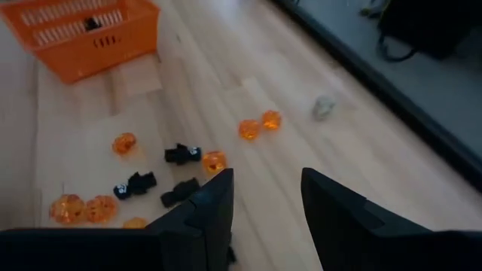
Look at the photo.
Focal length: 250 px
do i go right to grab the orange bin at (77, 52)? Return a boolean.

false

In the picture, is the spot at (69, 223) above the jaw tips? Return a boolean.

false

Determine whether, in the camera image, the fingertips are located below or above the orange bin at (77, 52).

below

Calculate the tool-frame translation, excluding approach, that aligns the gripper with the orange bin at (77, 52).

19.9 cm left and 4.9 cm up

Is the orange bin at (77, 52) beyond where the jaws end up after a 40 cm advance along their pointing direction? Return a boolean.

false

